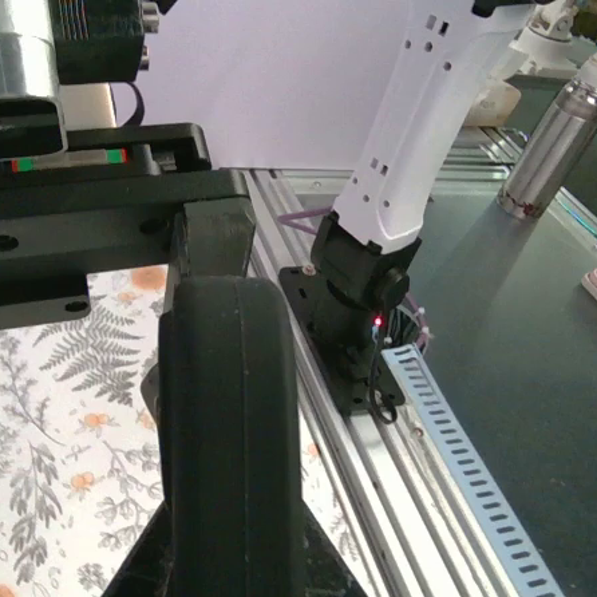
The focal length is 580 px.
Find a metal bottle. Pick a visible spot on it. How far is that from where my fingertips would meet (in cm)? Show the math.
Where the fingertips would meet: pixel (231, 529), depth ≈ 9.5 cm
Metal bottle: pixel (570, 121), depth ≈ 75.3 cm
Forward = object depth − fingertip depth = 75.3 − 9.5 = 65.8 cm
Right of the fingertips ≈ 45.8 cm
Down from the fingertips ≈ -29.5 cm
Distance = √(forward² + right² + down²) = √(65.8² + 45.8² + (-29.5)²) = 85.4 cm
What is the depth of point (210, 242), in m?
0.15
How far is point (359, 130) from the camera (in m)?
0.82
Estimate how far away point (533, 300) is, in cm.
71.7
